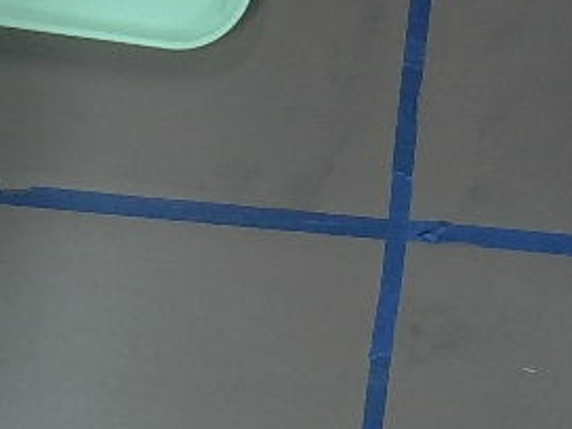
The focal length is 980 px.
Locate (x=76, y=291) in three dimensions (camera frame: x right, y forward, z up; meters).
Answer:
(-0.099, 0.456, -0.036)

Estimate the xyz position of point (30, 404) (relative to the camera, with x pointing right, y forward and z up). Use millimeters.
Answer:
(-122, 457, -91)

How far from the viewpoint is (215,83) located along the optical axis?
0.456m

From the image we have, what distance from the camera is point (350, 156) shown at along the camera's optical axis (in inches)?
18.19

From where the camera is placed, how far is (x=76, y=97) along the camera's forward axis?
0.451 metres

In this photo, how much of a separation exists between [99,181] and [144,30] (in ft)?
0.237

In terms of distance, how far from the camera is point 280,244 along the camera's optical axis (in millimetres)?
462

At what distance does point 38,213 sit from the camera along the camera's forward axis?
453mm

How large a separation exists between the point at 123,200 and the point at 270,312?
0.087 m

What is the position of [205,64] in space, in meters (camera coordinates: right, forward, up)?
(-0.038, 0.455, 0.069)

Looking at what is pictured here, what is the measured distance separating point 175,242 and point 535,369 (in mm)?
183

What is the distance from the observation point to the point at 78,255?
1.494 ft

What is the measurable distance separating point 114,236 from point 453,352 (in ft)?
0.561

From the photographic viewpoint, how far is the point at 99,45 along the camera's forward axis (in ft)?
1.479

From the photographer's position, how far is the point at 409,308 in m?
0.468

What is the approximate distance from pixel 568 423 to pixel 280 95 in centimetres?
21.1

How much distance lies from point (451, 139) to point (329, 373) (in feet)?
0.408

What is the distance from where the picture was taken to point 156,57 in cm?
45.3
